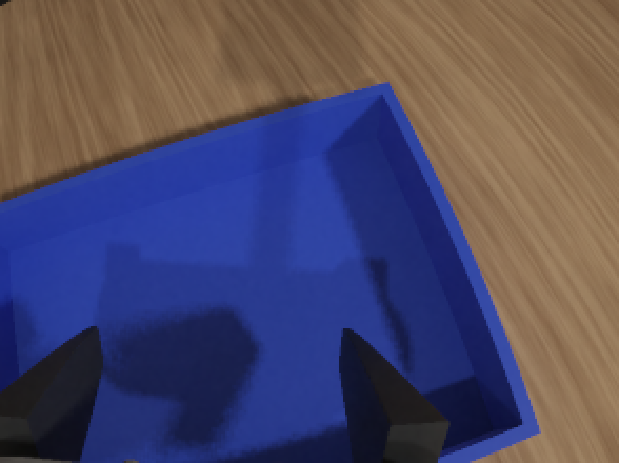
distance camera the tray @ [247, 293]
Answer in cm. 23.7 centimetres
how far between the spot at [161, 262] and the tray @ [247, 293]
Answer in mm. 45 millimetres
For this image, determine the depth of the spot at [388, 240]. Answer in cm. 24.5 centimetres
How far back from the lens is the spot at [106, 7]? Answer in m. 0.330 metres
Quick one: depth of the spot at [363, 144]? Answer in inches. 10.5 inches
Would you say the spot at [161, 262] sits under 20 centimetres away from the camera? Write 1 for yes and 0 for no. 0
